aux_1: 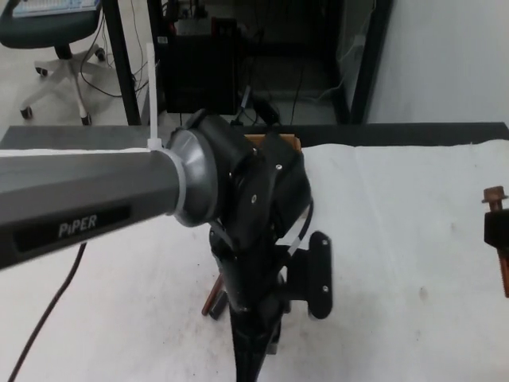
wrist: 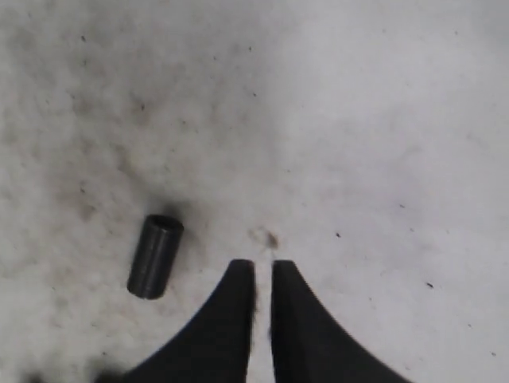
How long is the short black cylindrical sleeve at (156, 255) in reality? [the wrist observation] Around 38 mm
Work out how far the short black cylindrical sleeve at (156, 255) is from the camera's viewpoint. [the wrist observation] Around 176 mm
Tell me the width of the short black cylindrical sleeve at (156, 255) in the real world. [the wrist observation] Around 18 mm
